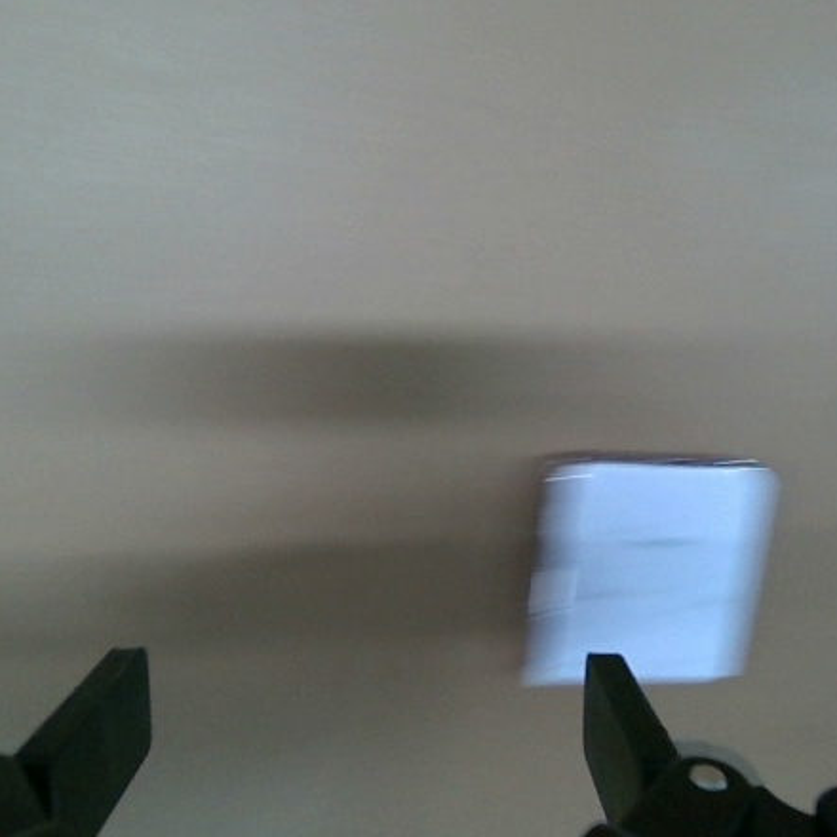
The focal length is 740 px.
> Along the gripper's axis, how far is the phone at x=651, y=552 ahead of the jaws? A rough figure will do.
11 cm
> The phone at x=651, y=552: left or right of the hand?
right
